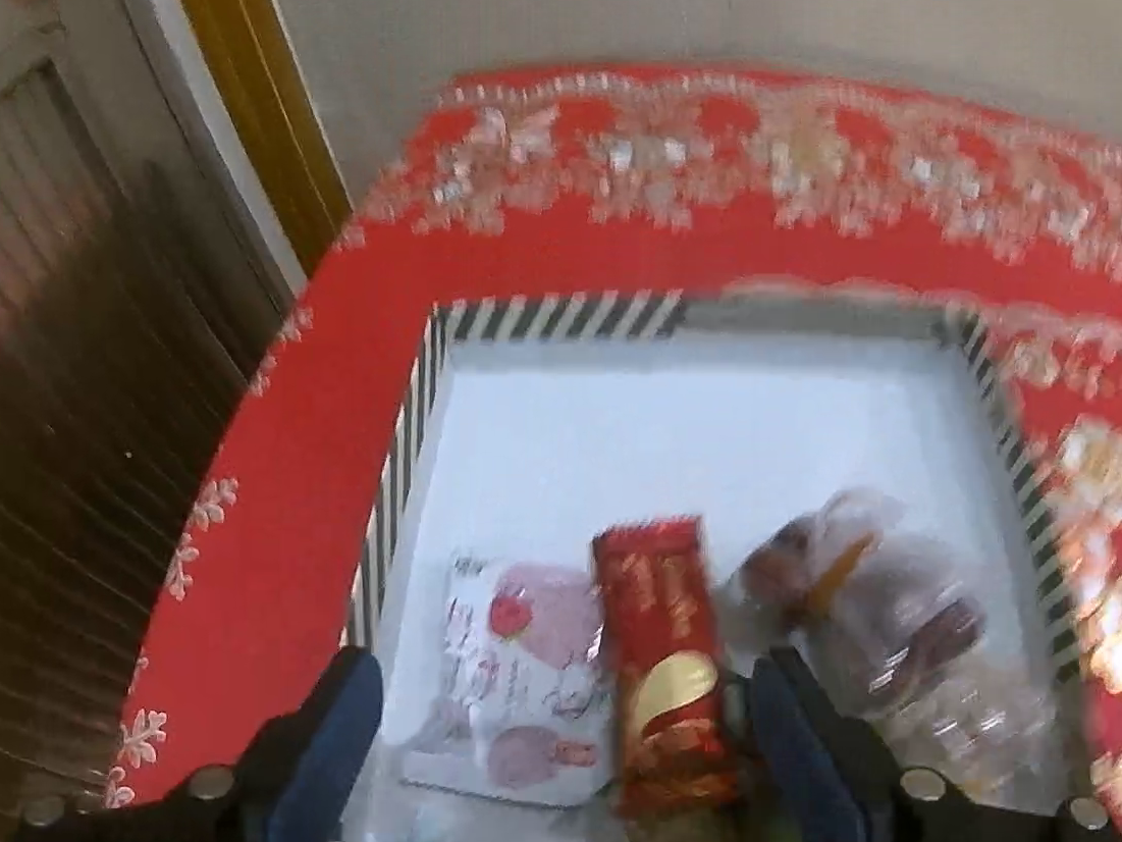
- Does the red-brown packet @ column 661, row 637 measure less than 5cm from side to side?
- Yes
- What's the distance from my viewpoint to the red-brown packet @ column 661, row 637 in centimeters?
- Approximately 16.2cm
